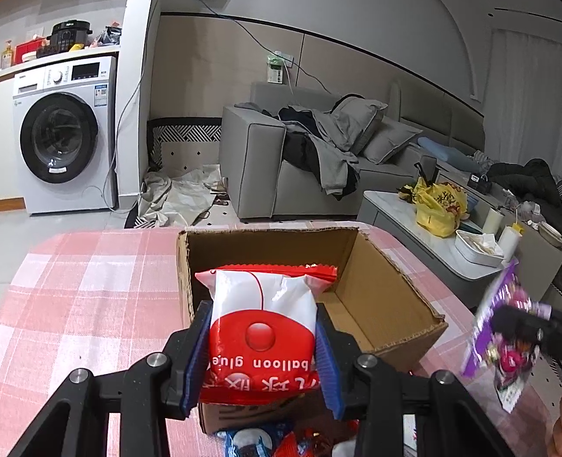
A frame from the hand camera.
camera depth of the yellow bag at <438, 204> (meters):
1.1
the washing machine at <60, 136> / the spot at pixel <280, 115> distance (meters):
1.8
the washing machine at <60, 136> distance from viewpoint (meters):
1.3
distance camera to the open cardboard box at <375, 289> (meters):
0.3
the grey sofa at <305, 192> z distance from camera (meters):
2.1
